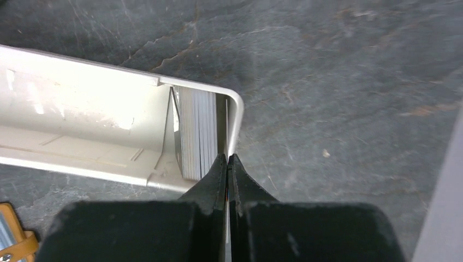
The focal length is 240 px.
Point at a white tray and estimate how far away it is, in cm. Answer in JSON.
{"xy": [87, 121], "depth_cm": 24.7}
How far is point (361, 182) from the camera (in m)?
0.288
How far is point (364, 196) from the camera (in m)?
0.294
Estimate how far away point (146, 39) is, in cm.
23.1
